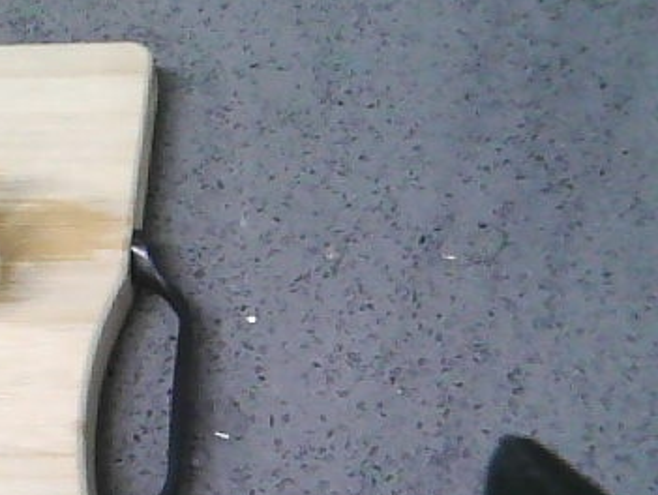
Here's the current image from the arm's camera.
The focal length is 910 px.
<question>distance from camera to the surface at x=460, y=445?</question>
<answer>Its depth is about 264 millimetres.</answer>
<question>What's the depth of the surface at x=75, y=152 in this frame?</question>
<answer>It's about 301 millimetres away.</answer>
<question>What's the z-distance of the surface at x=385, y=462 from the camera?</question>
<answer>Somewhere near 260 millimetres.</answer>
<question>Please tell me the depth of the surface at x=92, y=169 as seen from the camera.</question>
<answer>Close to 297 millimetres.</answer>
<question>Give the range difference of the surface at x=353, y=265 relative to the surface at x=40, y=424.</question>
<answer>52 millimetres more distance.</answer>
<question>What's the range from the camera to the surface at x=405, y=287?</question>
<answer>Roughly 293 millimetres from the viewpoint.</answer>
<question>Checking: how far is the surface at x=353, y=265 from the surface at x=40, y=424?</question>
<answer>Looks like 110 millimetres.</answer>
